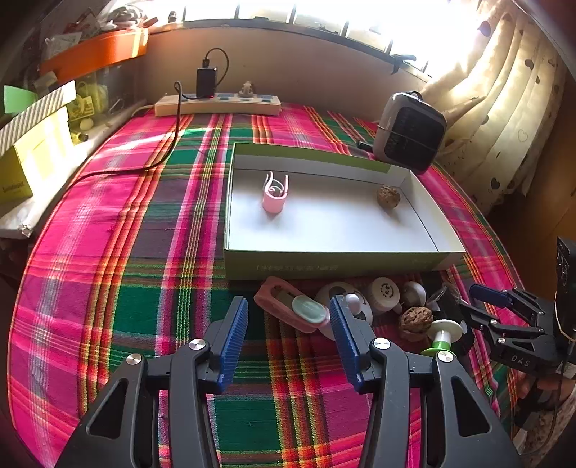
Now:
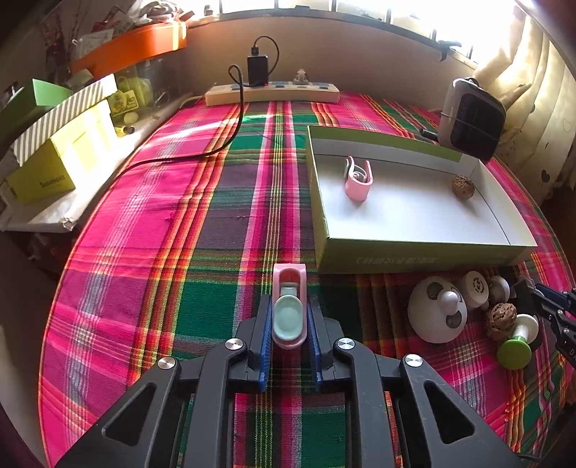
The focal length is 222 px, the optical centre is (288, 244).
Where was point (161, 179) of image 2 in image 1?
[106, 191]
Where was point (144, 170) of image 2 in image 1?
[92, 182]
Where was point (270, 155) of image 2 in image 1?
[201, 170]
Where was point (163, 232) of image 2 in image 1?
[105, 242]
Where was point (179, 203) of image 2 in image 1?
[118, 216]
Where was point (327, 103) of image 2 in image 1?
[267, 116]
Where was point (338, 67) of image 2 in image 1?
[286, 79]
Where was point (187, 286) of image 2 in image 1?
[121, 289]
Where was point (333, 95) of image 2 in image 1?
[274, 108]
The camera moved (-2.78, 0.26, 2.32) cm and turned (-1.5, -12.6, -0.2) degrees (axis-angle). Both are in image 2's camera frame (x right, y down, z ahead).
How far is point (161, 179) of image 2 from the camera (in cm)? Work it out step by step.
Same point in image 1: (106, 191)
Lens distortion: too large to triangulate
Estimated depth ≈ 20.0 cm
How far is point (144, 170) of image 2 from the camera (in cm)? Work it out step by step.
Same point in image 1: (92, 182)
Lens distortion: too large to triangulate
Estimated depth ≈ 21.1 cm
